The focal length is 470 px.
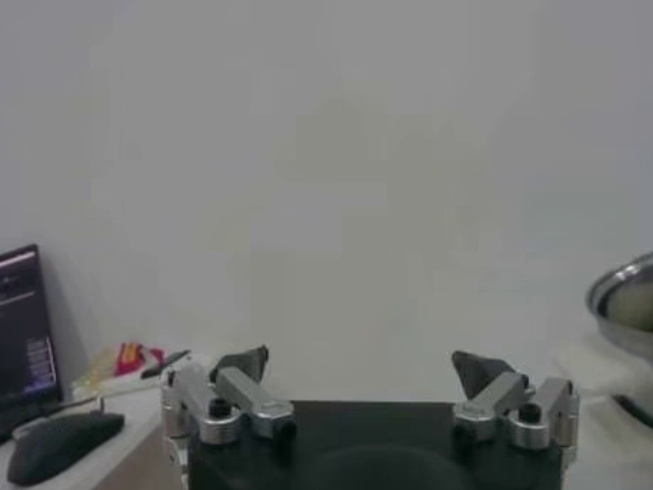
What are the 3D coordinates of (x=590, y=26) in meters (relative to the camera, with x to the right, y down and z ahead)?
(0.345, -0.285, 0.601)

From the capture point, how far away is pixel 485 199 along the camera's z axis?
25.21 inches

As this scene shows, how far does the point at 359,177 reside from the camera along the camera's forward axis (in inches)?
26.34

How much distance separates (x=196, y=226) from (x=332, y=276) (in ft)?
0.720

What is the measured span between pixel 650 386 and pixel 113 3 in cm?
81.7

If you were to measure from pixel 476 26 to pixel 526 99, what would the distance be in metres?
0.119

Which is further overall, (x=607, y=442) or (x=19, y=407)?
(x=19, y=407)

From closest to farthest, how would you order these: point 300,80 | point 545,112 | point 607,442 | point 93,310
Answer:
point 607,442 → point 545,112 → point 300,80 → point 93,310

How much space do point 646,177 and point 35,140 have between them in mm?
900

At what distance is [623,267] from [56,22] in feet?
2.773

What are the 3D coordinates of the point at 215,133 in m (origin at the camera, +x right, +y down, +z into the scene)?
(-0.164, -0.164, 0.703)

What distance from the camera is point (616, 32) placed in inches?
23.45

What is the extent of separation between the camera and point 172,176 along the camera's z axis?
72.0 cm

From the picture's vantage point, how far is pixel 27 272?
76.0 centimetres

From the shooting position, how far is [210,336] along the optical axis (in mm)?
725

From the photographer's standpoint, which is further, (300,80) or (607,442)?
(300,80)

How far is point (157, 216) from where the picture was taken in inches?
28.67

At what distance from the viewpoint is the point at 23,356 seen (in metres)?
0.748

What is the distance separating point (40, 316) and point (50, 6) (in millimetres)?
481

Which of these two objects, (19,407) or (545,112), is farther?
(19,407)

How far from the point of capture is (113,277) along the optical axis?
0.749m

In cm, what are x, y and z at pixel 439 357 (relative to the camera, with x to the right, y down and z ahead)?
(16.1, 16.1, 66.6)

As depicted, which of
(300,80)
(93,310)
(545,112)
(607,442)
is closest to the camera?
(607,442)
